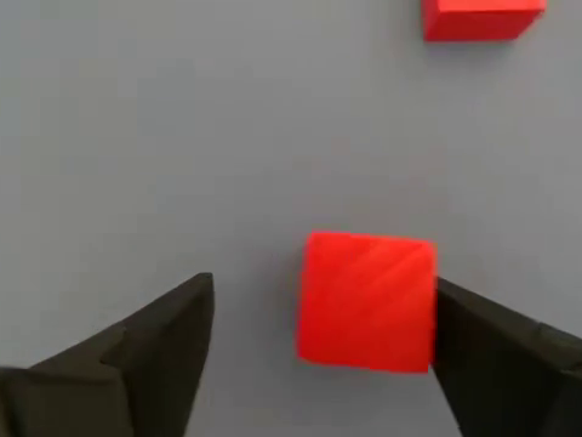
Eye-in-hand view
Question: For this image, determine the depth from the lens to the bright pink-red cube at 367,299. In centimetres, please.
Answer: 8.3

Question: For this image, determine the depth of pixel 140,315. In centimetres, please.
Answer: 7.6

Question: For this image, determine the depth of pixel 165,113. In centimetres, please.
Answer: 12.2

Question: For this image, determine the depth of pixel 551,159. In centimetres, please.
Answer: 11.9

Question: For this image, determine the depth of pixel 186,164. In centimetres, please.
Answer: 11.9

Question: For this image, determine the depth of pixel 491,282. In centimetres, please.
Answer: 11.3

